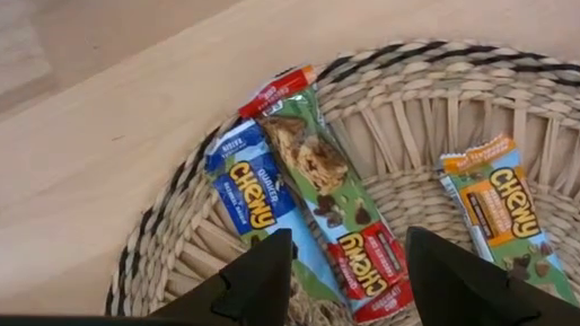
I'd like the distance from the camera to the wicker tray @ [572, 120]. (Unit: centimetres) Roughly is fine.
18 cm

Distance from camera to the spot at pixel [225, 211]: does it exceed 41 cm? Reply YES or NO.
NO

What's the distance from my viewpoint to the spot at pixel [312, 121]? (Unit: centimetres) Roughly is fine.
17 cm

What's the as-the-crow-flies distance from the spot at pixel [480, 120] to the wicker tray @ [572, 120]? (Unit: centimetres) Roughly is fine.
5 cm

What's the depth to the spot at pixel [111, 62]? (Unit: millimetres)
208 mm

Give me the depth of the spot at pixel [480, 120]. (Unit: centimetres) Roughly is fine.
19 cm

